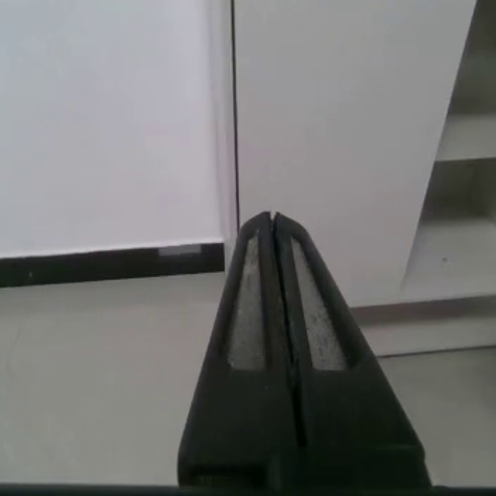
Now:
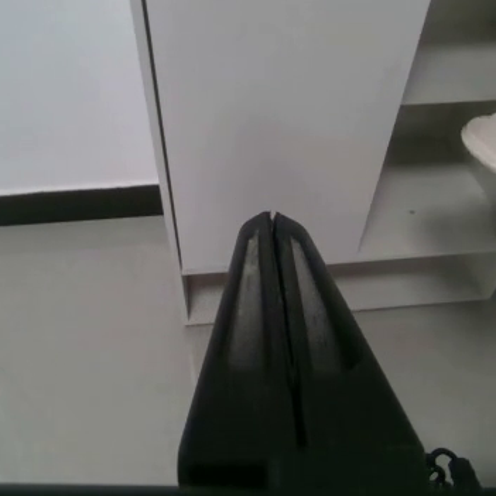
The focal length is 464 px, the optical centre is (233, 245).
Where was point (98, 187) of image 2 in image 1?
[154, 245]
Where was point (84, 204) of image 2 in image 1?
[140, 261]
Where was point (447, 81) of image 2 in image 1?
[471, 142]
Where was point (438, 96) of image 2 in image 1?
[466, 154]
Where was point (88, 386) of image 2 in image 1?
[150, 428]
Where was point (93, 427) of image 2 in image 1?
[158, 466]
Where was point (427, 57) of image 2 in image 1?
[450, 124]
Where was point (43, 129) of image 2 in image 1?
[111, 193]
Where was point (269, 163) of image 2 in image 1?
[326, 210]
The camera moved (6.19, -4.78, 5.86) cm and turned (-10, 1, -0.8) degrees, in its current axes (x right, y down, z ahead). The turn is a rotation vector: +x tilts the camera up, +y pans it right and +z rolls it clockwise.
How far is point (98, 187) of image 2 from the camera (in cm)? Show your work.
Same point in image 1: (154, 245)
Lens distortion: small
Without the rotation = (154, 245) rotated by (10, -1, 0.8) degrees = (145, 162)
Disparity in x = 145 - 98 = 47 px
Pixels from centre = 145 - 233 = -88 px
Depth = (focal length * move right - pixels from centre * move ahead) / disparity = (464 * 6.19 - (-88) * 5.86) / 47 = (2872.16 - (-515.68)) / 47 = 3387.84 / 47 = 72.1 cm
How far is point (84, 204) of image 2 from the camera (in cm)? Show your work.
Same point in image 1: (140, 261)
Lens distortion: small
Without the rotation = (140, 261) rotated by (10, -1, 0.8) degrees = (131, 178)
Disparity in x = 131 - 84 = 47 px
Pixels from centre = 131 - 233 = -102 px
Depth = (focal length * move right - pixels from centre * move ahead) / disparity = (464 * 6.19 - (-102) * 5.86) / 47 = (2872.16 - (-597.72)) / 47 = 3469.88 / 47 = 73.8 cm
